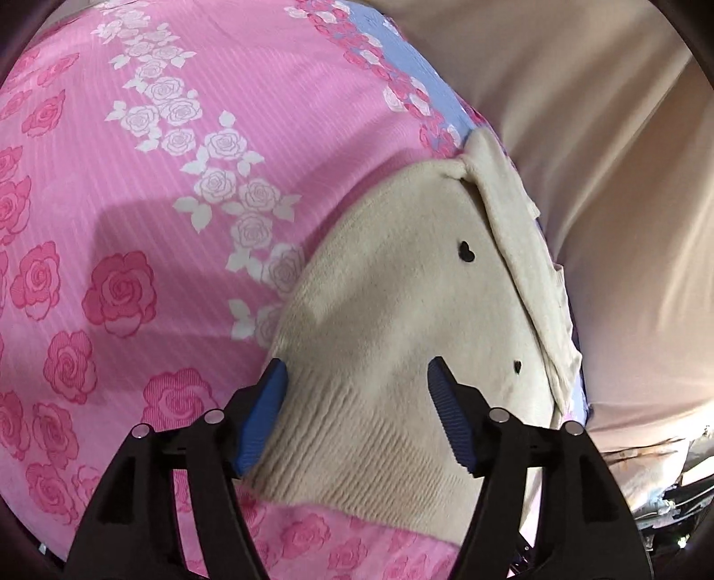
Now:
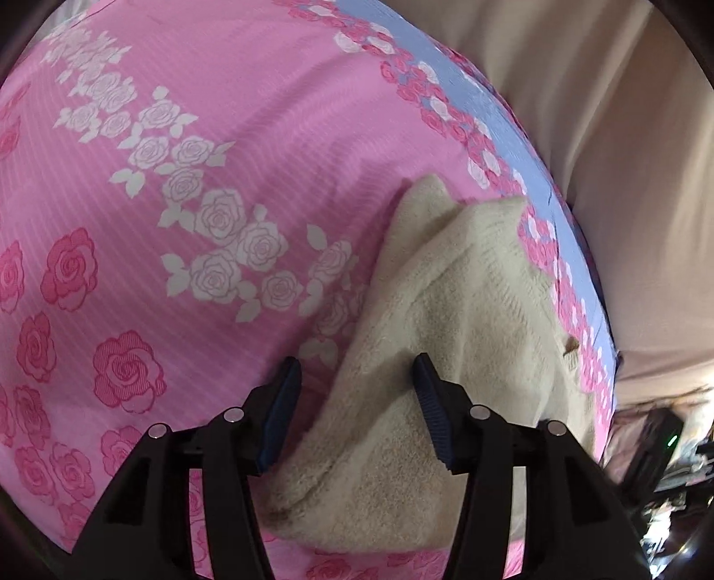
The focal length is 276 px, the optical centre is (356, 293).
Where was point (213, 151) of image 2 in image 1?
[280, 200]
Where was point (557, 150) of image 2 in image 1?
[555, 214]
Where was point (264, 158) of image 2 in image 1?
[324, 217]
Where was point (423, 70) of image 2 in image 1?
[451, 134]
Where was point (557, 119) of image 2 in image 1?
[560, 187]
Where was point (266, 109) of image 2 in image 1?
[326, 164]
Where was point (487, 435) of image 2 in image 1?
on the gripper
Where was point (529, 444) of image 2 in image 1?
on the gripper
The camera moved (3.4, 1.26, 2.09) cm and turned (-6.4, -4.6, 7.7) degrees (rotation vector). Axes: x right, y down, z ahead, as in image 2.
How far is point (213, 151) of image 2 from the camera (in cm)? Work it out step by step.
Same point in image 1: (280, 200)
Lens distortion: too large to triangulate
Depth by eye ≈ 10.8 cm
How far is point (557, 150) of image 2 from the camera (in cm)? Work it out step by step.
Same point in image 1: (555, 214)
Lens distortion: too large to triangulate
Depth by eye ≈ 39.5 cm
